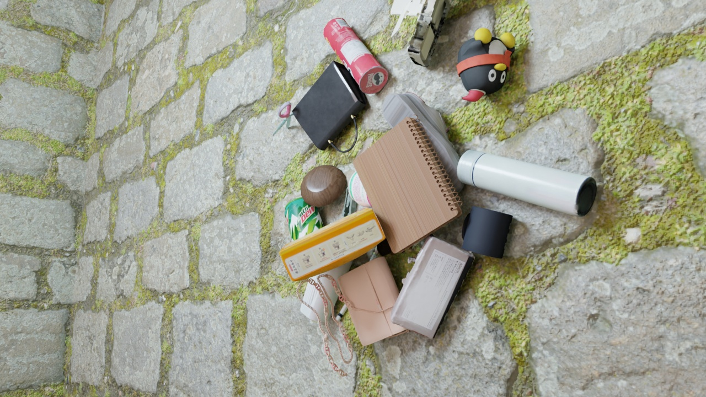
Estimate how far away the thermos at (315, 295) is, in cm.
114.4
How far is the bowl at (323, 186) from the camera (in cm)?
121.4
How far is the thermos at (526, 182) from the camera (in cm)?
86.1
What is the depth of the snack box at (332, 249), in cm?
100.8
